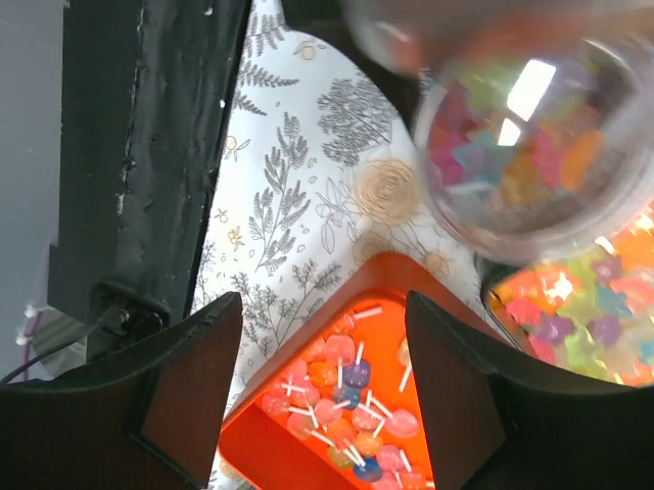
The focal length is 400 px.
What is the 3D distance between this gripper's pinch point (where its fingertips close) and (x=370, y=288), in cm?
6.6

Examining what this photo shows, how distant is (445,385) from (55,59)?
1.022 ft

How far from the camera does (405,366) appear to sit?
0.903ft

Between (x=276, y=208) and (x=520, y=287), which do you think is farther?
(x=276, y=208)

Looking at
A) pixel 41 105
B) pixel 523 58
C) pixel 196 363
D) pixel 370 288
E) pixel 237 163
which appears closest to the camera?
pixel 196 363

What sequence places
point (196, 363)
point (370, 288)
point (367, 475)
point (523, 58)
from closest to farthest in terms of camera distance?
point (196, 363) < point (523, 58) < point (370, 288) < point (367, 475)

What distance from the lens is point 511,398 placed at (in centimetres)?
6.5

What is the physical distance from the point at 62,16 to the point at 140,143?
8.8 cm

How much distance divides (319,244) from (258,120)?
3.39 inches

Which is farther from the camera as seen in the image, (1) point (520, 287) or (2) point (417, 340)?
(1) point (520, 287)

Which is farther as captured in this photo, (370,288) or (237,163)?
(237,163)

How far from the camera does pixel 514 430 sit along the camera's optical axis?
0.211 feet

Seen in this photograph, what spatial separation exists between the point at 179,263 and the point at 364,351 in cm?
15.2

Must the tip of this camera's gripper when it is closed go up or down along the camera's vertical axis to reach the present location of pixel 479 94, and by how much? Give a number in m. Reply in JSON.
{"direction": "up", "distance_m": 0.072}

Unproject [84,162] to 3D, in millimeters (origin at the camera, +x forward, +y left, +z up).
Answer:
(288, 176, 63)

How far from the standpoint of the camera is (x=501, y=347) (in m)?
0.092

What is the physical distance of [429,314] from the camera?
11.8 cm

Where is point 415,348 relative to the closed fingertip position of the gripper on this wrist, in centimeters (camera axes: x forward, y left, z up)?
(-1.4, -3.1, -1.4)

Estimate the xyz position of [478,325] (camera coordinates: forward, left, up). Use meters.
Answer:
(0.243, -0.092, -0.046)

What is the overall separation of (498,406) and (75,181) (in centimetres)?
32.4

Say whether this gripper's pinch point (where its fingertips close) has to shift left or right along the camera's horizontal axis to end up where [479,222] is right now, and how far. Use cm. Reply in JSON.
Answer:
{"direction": "right", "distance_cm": 5.2}

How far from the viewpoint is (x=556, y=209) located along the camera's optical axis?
135 millimetres

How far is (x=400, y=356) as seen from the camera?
0.895 feet

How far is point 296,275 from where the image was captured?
10.91 inches

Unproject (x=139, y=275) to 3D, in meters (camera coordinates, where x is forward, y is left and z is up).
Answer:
(0.316, 0.148, -0.020)

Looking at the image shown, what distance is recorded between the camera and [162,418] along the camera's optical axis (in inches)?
3.14

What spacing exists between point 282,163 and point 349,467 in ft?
0.795
